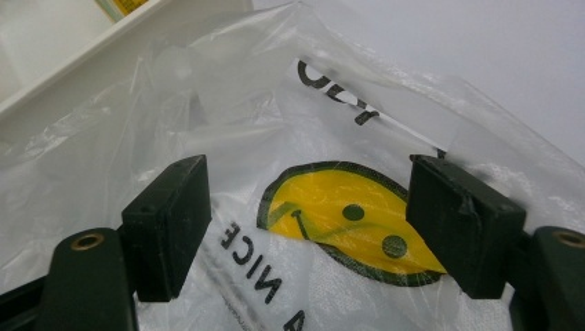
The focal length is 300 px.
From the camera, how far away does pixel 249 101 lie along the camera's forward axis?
199 millimetres

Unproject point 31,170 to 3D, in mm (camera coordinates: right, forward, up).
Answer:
(-120, 137, -2)

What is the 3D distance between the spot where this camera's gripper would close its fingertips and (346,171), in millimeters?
68

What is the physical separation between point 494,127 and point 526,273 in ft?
0.21

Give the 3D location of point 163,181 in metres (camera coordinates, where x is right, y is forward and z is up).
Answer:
(-0.035, 0.082, -0.004)

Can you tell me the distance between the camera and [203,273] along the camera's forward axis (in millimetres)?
169

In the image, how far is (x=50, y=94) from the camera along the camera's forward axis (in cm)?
14.5

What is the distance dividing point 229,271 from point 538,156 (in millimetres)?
151

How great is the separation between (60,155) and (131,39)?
0.221ft

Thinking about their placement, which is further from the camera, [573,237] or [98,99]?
[98,99]

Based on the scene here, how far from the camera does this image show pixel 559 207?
10.8cm

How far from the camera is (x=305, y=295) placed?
0.512 feet

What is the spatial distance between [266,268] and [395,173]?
88mm

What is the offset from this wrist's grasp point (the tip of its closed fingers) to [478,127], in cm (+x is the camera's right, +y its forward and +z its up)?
(6.2, 0.1, 2.1)

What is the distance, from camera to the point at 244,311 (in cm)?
15.8

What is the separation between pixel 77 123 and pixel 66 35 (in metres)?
0.21

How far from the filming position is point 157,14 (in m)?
0.15

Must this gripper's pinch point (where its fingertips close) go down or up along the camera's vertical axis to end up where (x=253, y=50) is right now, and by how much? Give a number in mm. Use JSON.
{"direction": "up", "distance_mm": 58}

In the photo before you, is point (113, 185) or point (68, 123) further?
point (113, 185)

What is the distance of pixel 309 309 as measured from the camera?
0.15 m

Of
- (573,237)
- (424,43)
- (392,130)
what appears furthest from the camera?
(424,43)

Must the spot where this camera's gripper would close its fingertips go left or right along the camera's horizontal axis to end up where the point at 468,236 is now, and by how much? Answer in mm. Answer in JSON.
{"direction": "right", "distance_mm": 35}

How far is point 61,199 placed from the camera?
0.474 ft

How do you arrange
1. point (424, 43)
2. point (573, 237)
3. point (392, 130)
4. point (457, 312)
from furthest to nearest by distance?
point (424, 43), point (392, 130), point (457, 312), point (573, 237)

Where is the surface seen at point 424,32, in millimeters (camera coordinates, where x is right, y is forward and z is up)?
(93, 210, 93)

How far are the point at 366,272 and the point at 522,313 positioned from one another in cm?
9.5
